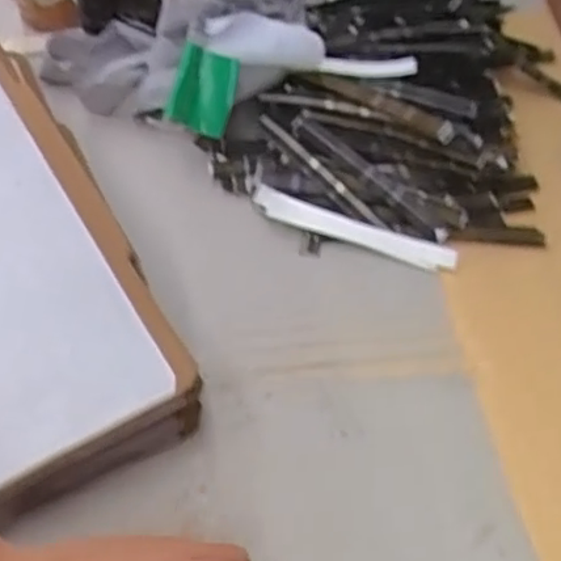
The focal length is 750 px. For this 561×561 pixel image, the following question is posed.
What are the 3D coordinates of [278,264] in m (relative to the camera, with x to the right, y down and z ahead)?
(-0.001, -0.012, 0.547)

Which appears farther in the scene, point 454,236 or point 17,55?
point 17,55

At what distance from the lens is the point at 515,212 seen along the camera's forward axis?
0.570 meters

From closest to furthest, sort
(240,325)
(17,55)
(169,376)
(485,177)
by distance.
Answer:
(169,376) < (240,325) < (485,177) < (17,55)

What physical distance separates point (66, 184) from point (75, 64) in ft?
0.589

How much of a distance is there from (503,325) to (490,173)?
0.131 m

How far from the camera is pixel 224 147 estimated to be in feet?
2.003

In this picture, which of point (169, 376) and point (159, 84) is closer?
point (169, 376)

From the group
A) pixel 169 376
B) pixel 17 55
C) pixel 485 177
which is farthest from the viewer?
pixel 17 55

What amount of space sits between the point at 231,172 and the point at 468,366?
0.783ft

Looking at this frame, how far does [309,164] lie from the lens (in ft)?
1.881

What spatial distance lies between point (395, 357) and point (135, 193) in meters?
0.258

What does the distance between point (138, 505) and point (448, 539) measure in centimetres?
18.2

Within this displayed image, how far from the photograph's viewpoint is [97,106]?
643 millimetres

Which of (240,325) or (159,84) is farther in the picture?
(159,84)

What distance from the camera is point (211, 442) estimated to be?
463 mm

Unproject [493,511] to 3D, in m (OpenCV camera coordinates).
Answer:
(0.125, 0.136, 0.433)

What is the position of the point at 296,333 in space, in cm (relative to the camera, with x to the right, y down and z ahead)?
(1.1, 3.6, 50.9)

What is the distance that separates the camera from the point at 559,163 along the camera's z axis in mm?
603

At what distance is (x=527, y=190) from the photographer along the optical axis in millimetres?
586

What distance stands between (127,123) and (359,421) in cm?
32.9

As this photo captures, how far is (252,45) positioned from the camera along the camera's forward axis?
585 millimetres

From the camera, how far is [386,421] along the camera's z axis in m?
0.469
